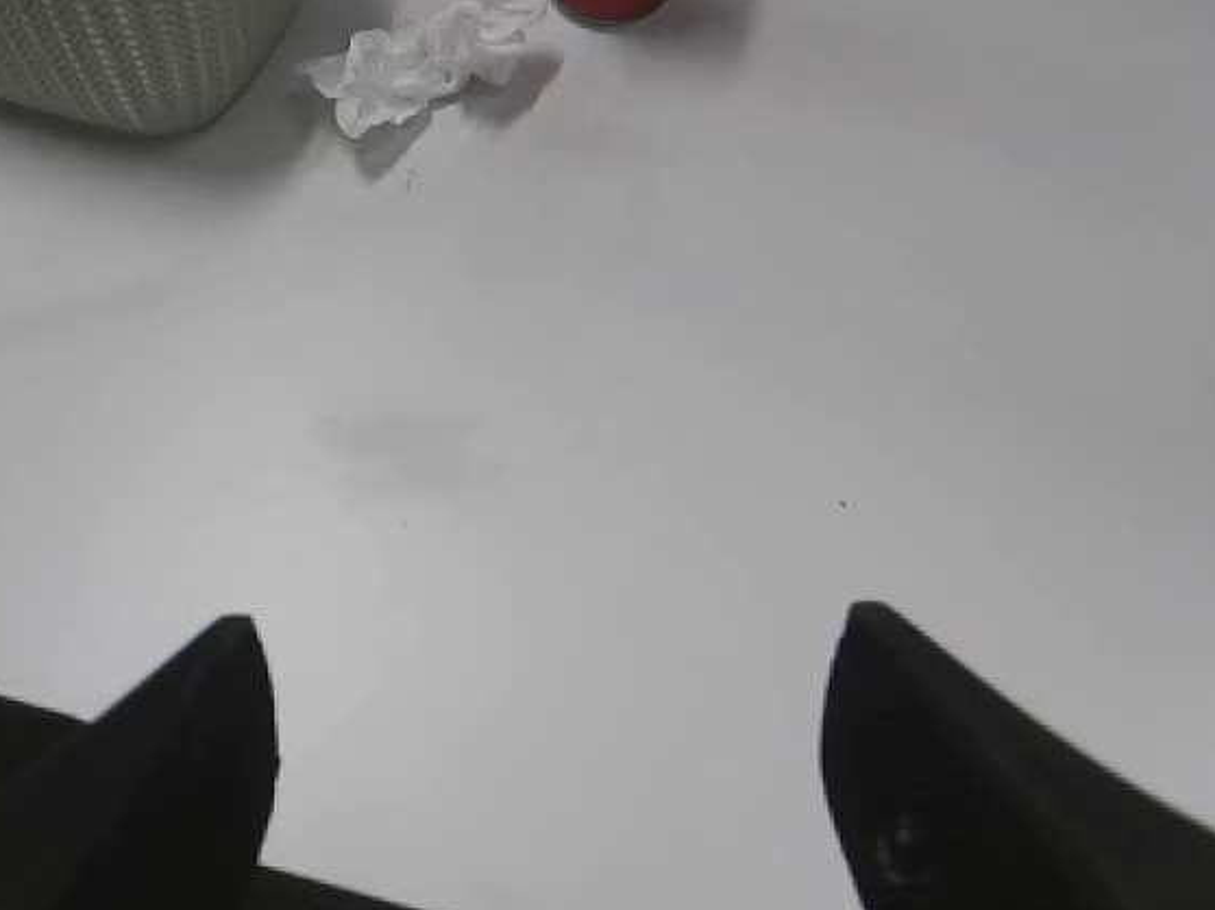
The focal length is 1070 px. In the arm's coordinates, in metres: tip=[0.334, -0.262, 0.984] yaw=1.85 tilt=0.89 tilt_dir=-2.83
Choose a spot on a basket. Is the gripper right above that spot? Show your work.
Basket: at (107, 48)
Going straight down, the gripper lands at: (578, 885)
Error right in the picture: about -0.145 m
Error up in the picture: about 0.250 m
Picture right, in the arm's axes = (cos(yaw), sin(yaw)) = (cos(1.85), sin(1.85)) = (-0.276, 0.961)
Picture up, in the arm's axes = (-sin(yaw), cos(yaw)) = (-0.961, -0.276)
Move = error right * picture right + error up * picture up = -0.145 * (-0.276, 0.961) + 0.250 * (-0.961, -0.276) = (-0.200, -0.208) m
Target = tip + move = (0.334, -0.262) + (-0.200, -0.208) = (0.134, -0.470) m
Distance to move = sqrt((-0.200)^2 + (-0.208)^2) = 0.289 m
Lined up (within 0.02 m)? 0.289 >= 0.02, so no
